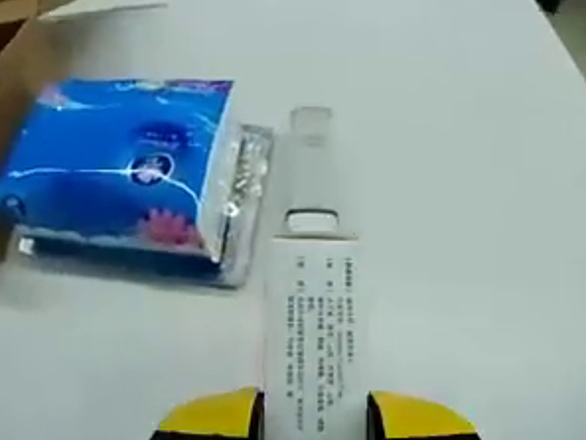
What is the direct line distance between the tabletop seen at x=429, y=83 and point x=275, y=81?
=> 12.8 cm
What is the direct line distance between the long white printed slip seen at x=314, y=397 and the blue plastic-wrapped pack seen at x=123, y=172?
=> 14.0 cm
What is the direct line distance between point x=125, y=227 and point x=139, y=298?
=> 5.2 cm
